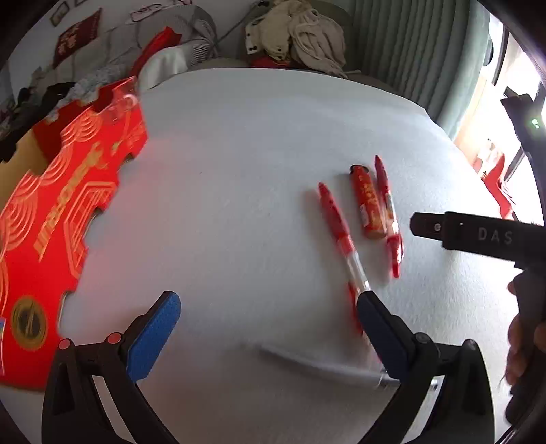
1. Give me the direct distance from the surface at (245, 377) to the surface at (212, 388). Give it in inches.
0.8 in
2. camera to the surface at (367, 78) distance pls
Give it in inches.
28.9 in
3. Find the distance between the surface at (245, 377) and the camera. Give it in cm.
9.2 cm
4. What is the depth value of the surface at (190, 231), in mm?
141 mm
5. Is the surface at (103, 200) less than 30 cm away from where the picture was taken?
yes
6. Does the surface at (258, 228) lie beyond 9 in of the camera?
no
